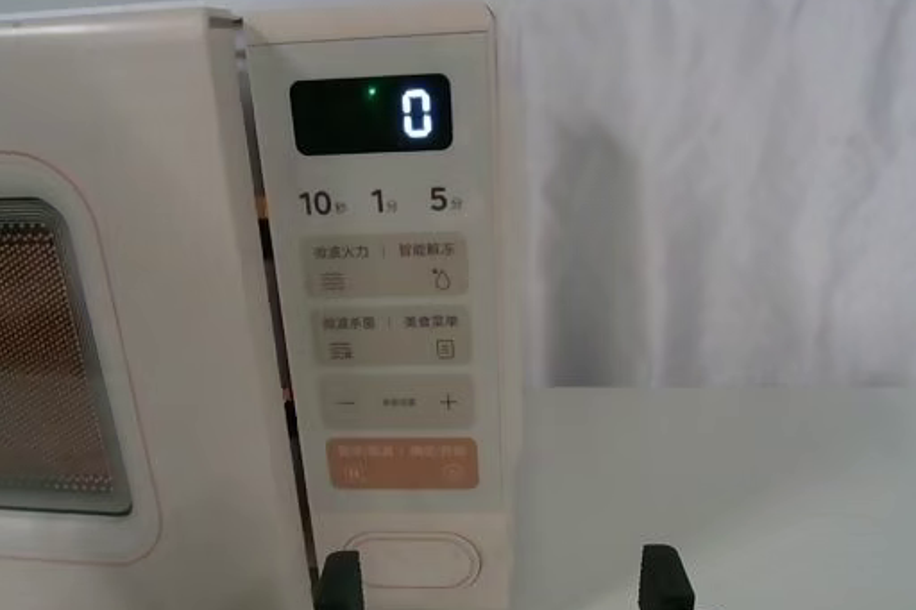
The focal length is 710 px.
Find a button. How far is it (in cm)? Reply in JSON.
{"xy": [435, 562], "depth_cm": 29.1}
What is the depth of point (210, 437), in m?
0.261
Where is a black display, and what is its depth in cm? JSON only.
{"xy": [399, 111], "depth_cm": 22.9}
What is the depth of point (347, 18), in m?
0.222
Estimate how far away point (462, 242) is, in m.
0.243
